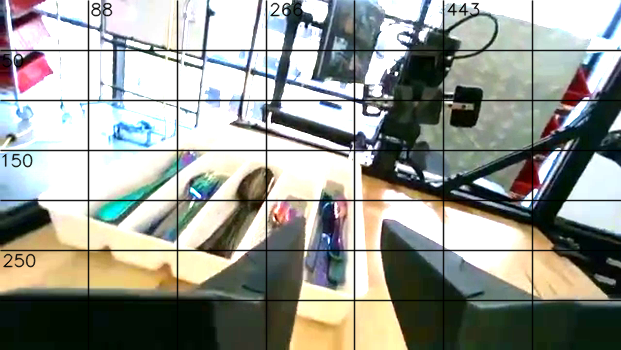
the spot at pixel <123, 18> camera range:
3.00 m
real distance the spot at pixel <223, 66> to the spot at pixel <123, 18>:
1.02 m
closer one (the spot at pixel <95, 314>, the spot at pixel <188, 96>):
the spot at pixel <95, 314>
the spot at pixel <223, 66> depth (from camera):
3.16 m
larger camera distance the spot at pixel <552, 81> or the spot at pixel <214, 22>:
the spot at pixel <214, 22>
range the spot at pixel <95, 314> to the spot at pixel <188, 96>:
3.59 m
